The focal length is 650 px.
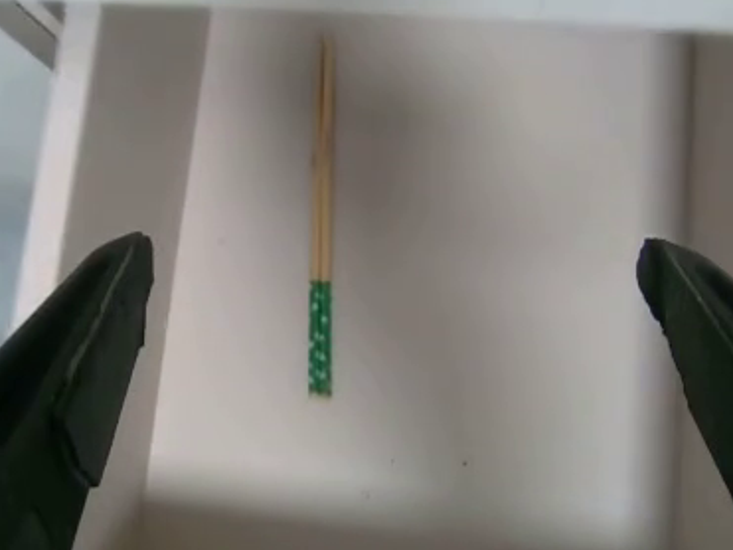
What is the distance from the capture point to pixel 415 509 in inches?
15.67

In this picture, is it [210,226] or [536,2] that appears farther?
[210,226]

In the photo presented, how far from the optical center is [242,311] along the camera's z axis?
1.373 ft

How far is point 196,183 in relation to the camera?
0.423m

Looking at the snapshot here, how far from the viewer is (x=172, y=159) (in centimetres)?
39.7

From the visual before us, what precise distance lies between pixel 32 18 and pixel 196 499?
0.292m

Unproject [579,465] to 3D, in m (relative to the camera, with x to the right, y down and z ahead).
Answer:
(0.127, 0.114, 0.387)

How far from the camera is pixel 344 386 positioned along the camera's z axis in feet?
1.339

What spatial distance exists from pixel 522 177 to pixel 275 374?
19.9 centimetres

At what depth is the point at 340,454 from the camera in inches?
16.00

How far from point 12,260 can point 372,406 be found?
1.999 feet

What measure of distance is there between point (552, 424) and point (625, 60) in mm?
226

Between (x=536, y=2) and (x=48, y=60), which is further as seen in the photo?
(x=48, y=60)

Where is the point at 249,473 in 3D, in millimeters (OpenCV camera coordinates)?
(-74, 127, 412)

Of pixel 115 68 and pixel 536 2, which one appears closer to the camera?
pixel 536 2

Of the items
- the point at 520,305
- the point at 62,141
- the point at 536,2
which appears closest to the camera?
the point at 536,2

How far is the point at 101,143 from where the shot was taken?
12.59 inches

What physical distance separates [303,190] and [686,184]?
0.230m

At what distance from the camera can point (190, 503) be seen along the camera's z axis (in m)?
0.413

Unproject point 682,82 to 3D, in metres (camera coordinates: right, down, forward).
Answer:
(0.190, -0.116, 0.390)

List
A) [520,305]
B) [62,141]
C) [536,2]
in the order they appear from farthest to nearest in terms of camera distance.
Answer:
[520,305]
[62,141]
[536,2]

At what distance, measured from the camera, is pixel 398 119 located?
1.356ft

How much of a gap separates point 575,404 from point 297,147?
0.236 m
